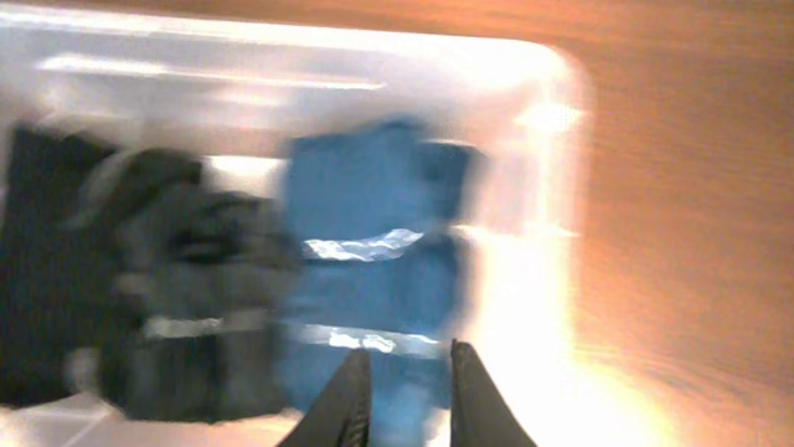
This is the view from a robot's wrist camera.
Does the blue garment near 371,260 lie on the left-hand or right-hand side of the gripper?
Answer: I'm going with left.
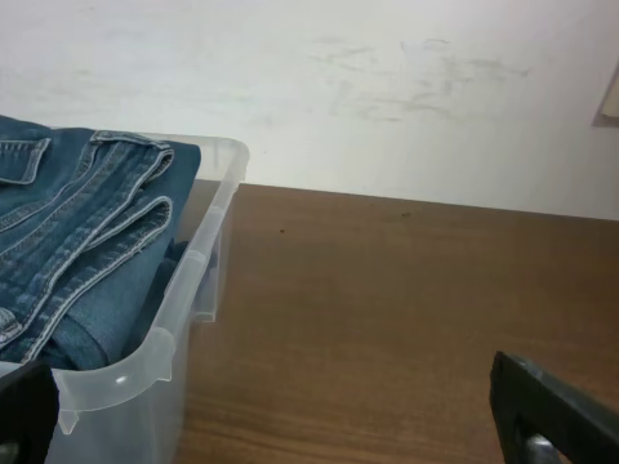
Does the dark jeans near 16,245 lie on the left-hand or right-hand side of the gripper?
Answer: I'm going with left.
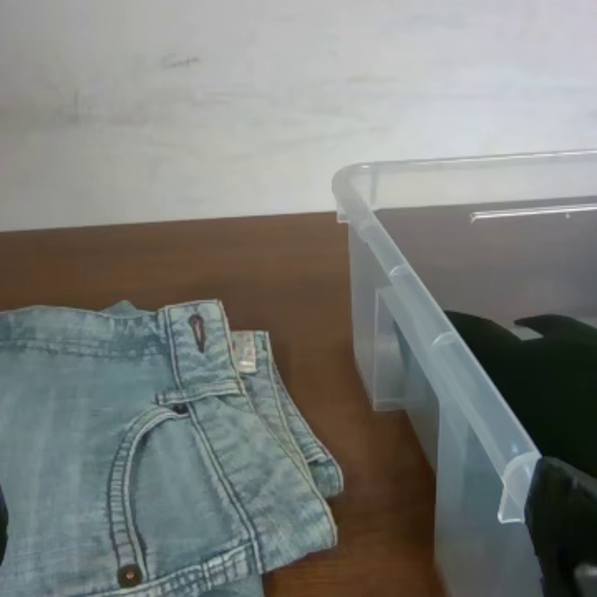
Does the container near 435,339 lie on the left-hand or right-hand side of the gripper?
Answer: I'm going with right.
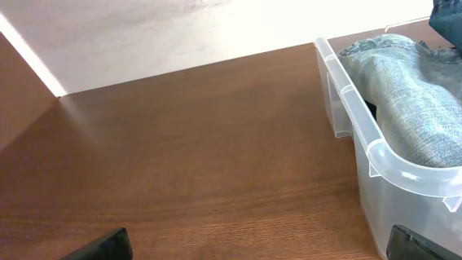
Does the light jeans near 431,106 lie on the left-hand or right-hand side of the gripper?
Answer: I'm going with right.
